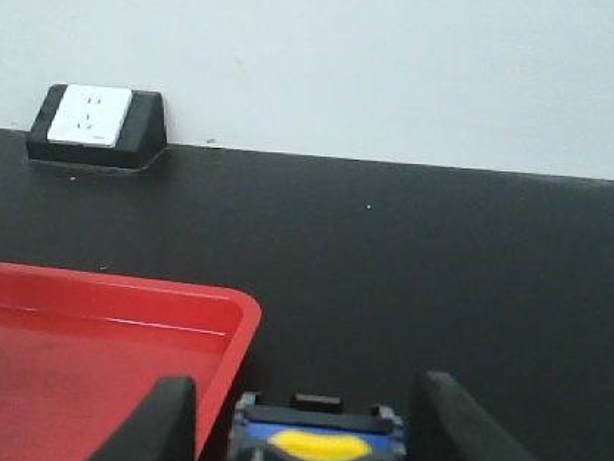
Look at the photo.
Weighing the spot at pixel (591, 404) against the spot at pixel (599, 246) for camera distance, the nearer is the spot at pixel (591, 404).
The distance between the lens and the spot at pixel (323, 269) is 67.2 cm.
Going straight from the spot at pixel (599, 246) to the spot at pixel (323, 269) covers 27.2 cm.
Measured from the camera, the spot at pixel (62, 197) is 80.5 cm away.
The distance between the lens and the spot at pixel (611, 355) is 56.3 cm.
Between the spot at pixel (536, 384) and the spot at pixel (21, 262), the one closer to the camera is the spot at pixel (536, 384).
